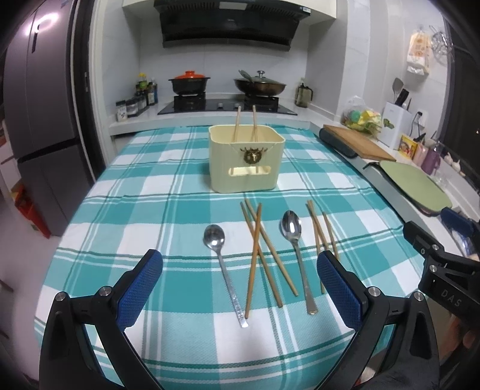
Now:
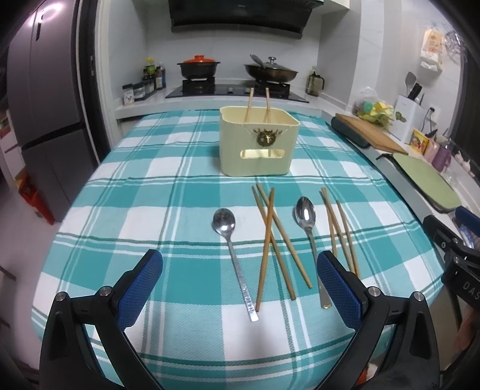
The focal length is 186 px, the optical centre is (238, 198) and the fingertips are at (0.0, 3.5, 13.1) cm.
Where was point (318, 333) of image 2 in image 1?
[305, 337]
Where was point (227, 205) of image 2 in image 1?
[217, 221]
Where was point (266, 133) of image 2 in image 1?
[252, 152]
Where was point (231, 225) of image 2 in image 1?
[221, 239]
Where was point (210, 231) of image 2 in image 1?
[201, 246]
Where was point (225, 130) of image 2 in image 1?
[213, 148]
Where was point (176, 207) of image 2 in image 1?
[169, 224]
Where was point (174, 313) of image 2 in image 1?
[171, 321]
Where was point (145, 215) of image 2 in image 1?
[141, 231]
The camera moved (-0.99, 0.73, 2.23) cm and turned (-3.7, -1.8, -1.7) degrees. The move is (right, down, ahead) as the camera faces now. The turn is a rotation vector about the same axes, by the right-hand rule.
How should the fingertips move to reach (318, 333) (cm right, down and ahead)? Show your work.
In image 1: (305, 337)
Lens distortion: too large to triangulate
Depth by eye ≈ 17.0 cm
Right of the camera ≈ 10.0 cm
Down from the camera ≈ 16.8 cm
Offset = (right, down, depth) - fingertips = (10.0, 16.8, 17.0) - (0.0, 3.5, 13.1) = (10.0, 13.3, 3.9) cm
Would closing now pinch that exact spot? no
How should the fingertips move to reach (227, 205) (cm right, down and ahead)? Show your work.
In image 1: (217, 221)
Lens distortion: small
Without the rotation = (217, 221) rotated by (3.7, 1.8, 1.7) degrees = (223, 208)
Disparity in x = 223 - 227 = -4 px, too small to triangulate
Depth by eye ≈ 33.6 cm
Right of the camera ≈ -2.0 cm
Down from the camera ≈ 1.1 cm
Offset = (right, down, depth) - fingertips = (-2.0, 1.1, 33.6) - (0.0, 3.5, 13.1) = (-2.0, -2.4, 20.5) cm
Would closing now pinch that exact spot? no
